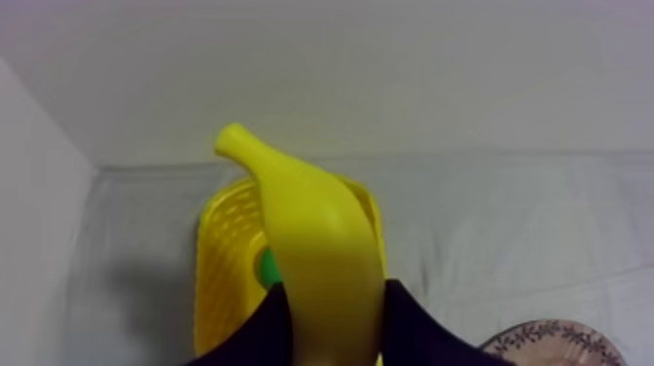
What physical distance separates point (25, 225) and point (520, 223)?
695 mm

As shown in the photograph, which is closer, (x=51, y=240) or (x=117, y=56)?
(x=117, y=56)

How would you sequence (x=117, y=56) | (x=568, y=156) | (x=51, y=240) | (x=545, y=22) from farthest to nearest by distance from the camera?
(x=568, y=156)
(x=51, y=240)
(x=117, y=56)
(x=545, y=22)

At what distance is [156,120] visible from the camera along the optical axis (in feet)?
1.600

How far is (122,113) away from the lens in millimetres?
472

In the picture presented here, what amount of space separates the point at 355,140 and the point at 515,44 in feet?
0.851

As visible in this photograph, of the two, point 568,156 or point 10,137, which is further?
point 568,156

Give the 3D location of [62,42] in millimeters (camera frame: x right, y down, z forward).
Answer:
(-319, -174, 348)

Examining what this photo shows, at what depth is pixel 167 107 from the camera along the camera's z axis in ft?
1.534

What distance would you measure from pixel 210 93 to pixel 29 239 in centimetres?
32.7

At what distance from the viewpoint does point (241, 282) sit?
1.450ft

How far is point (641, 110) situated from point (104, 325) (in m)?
0.887

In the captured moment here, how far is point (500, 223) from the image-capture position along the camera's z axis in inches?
19.49

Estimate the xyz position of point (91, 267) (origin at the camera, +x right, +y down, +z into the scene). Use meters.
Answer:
(-0.360, 0.124, 0.488)

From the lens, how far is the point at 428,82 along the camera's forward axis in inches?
17.14

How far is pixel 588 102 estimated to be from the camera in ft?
1.451

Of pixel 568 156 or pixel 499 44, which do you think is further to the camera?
pixel 568 156

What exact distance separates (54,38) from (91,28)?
0.058 m

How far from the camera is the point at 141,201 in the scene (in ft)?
1.753

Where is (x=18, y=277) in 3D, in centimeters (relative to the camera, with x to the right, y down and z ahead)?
(-40.4, 12.0, 36.0)

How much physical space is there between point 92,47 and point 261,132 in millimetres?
261

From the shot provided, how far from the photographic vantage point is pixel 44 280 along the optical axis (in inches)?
16.36

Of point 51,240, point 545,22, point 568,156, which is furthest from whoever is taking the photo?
point 568,156
